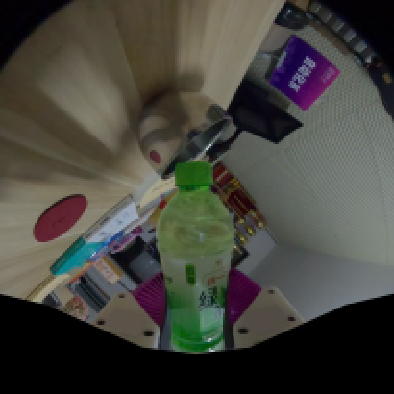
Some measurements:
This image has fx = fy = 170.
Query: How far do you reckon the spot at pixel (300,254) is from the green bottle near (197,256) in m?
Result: 3.24 meters.
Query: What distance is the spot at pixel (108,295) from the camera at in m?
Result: 2.99 meters.
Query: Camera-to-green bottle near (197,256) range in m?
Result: 0.10 meters.
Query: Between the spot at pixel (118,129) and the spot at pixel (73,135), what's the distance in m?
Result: 0.05 meters.
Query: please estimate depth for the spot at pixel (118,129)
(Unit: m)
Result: 0.14 meters.
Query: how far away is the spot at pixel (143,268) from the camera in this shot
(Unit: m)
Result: 3.17 meters.
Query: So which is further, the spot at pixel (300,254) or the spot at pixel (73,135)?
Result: The spot at pixel (300,254).
